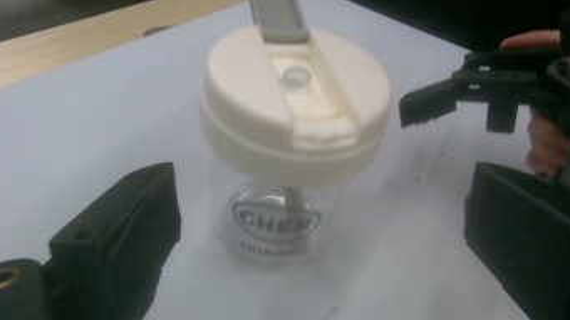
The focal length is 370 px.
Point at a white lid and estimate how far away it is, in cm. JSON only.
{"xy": [295, 106], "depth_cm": 13.8}
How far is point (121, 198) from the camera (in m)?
0.076
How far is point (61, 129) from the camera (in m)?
0.260
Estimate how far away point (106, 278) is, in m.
0.063
